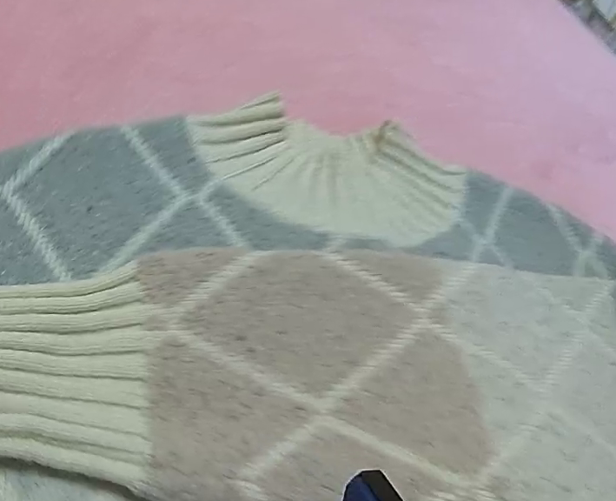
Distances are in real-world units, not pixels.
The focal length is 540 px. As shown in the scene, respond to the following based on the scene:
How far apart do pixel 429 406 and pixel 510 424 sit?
44mm

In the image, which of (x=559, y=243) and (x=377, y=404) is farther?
(x=559, y=243)

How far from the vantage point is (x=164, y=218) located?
0.795 ft

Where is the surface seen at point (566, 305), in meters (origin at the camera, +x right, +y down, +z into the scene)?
(0.158, 0.026, 0.295)

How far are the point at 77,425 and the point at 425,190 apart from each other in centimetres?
23.7

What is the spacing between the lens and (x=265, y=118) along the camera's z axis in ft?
0.984

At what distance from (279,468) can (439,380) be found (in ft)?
0.273

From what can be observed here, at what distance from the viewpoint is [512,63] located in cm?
52.5

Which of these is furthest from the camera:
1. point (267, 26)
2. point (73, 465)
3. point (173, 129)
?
point (267, 26)

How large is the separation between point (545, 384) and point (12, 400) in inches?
9.60

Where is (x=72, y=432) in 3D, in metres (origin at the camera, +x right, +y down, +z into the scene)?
(-0.081, 0.064, 0.167)

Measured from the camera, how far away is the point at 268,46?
400mm

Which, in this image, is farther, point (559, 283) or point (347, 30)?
point (347, 30)

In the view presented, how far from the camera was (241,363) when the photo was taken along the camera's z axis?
21.0 cm

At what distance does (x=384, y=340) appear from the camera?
0.232 metres

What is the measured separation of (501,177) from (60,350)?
12.31 inches

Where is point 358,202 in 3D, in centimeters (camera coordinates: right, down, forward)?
(2.8, -2.6, 29.2)

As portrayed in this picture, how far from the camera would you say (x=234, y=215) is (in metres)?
0.257

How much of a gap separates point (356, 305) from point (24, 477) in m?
0.155

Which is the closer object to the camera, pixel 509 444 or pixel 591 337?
pixel 509 444

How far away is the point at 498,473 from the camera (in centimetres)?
20.6

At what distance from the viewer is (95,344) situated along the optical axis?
194mm

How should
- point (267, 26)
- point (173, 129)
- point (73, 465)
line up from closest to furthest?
1. point (73, 465)
2. point (173, 129)
3. point (267, 26)
